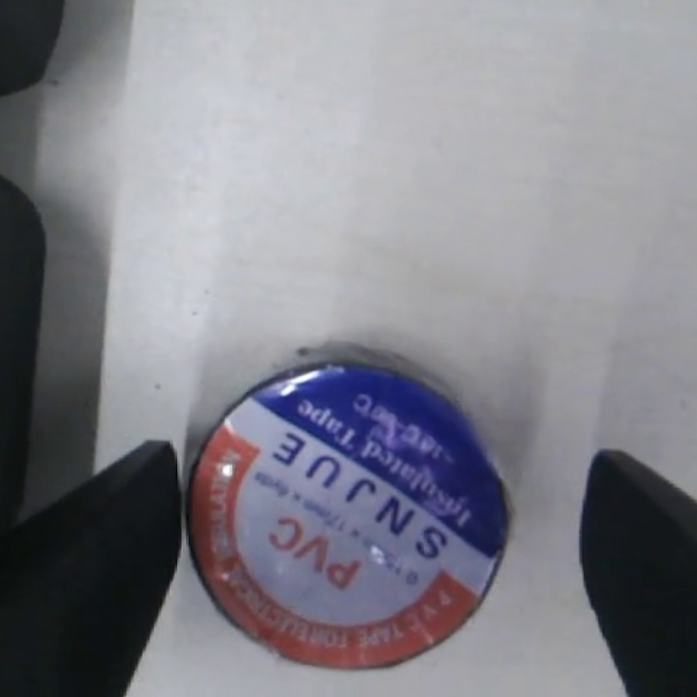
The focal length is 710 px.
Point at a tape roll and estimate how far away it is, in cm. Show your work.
Position in the image: (346, 520)
Edges: (268, 380), (419, 652)
Size in pixels = sqrt((419 - 268)^2 + (652 - 380)^2) = 311 px
Physical size ≈ 5.0 cm
Depth = focal length * physical size / size in pixels = 710 * 5.0 / 311 = 11.4 cm
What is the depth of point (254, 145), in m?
0.125
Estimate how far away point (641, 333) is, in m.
0.126
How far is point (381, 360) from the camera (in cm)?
11.8
